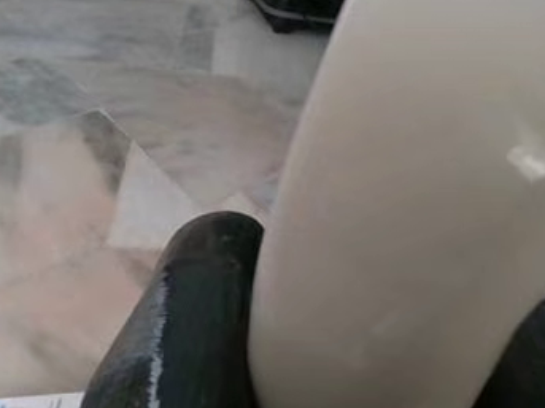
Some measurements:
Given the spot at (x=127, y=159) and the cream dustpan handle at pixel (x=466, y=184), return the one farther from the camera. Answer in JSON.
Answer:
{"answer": "spot at (x=127, y=159)"}
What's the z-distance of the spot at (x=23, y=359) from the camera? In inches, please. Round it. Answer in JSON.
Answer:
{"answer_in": 34}
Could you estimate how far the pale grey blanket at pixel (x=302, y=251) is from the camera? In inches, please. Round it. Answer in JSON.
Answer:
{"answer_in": null}
